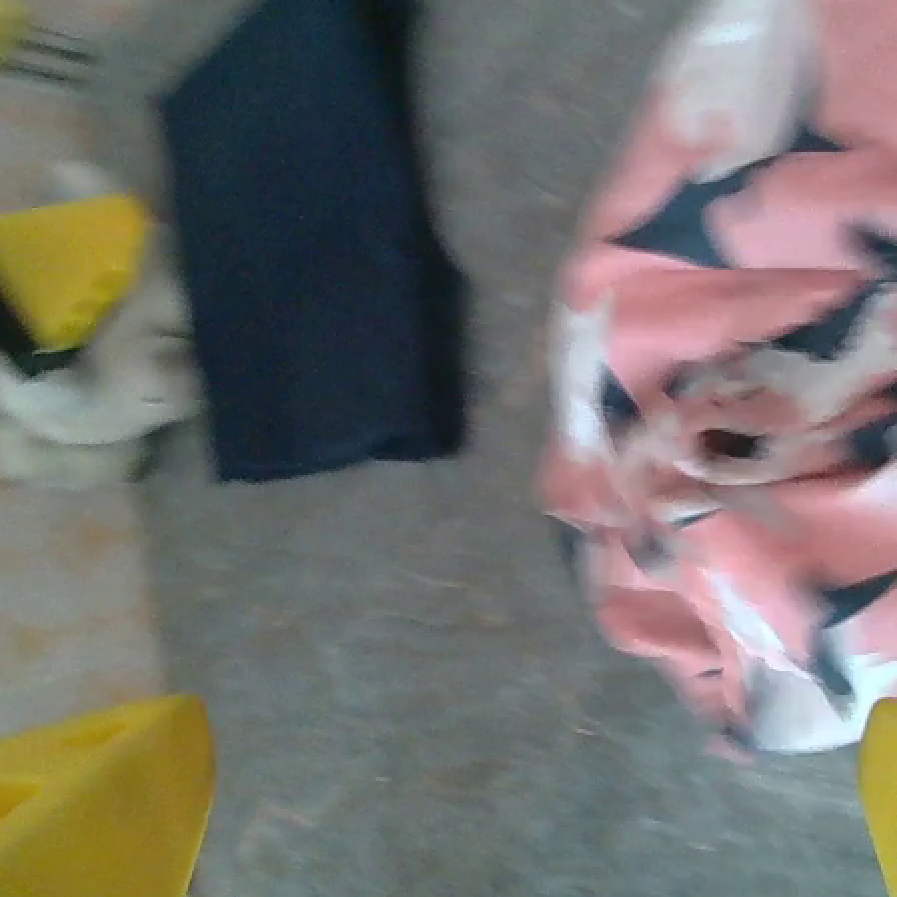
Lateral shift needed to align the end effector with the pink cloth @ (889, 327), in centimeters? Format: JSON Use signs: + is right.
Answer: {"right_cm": 10}
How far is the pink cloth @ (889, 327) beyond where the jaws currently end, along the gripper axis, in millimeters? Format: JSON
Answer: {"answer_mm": 155}
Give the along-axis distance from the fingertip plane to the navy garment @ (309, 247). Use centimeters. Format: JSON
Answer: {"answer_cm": 35}
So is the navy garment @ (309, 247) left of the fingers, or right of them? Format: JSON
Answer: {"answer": "left"}
